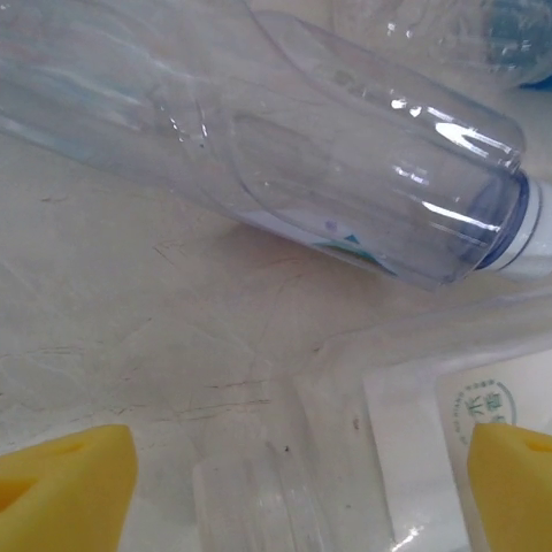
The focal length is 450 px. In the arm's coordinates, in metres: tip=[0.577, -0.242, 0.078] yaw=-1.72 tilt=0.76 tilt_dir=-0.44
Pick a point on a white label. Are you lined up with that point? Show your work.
White label: at (512, 401)
Spot straight below the gripper: (260, 433)
Gap right in the picture ≈ 0.047 m
Gap up in the picture ≈ 0.008 m
Picture right, in the arm's axes = (cos(yaw), sin(yaw)) = (cos(-1.72), sin(-1.72)) = (-0.149, -0.989)
Picture up, in the arm's axes = (-sin(yaw), cos(yaw)) = (0.989, -0.149)
Move = gap right · picture right + gap up · picture up = 0.047 · (-0.149, -0.989) + 0.008 · (0.989, -0.149) = (0.001, -0.048) m
Target = tip + move = (0.577, -0.242) + (0.001, -0.048) = (0.578, -0.290) m
Distance to move = √(0.001² + (-0.048)²) = 0.048 m
Lined up (within 0.02 m)? 0.048 ≥ 0.02, so no
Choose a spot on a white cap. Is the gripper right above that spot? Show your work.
White cap: at (546, 231)
Spot straight below the gripper: (260, 433)
Gap right in the picture ≈ 0.071 m
Gap up in the picture ≈ 0.054 m
Picture right, in the arm's axes = (cos(yaw), sin(yaw)) = (cos(-1.72), sin(-1.72)) = (-0.149, -0.989)
Picture up, in the arm's axes = (-sin(yaw), cos(yaw)) = (0.989, -0.149)
Move = gap right · picture right + gap up · picture up = 0.071 · (-0.149, -0.989) + 0.054 · (0.989, -0.149) = (0.043, -0.078) m
Target = tip + move = (0.577, -0.242) + (0.043, -0.078) = (0.620, -0.320) m
Distance to move = √(0.043² + (-0.078)²) = 0.089 m
Lined up (within 0.02 m)? 0.089 ≥ 0.02, so no
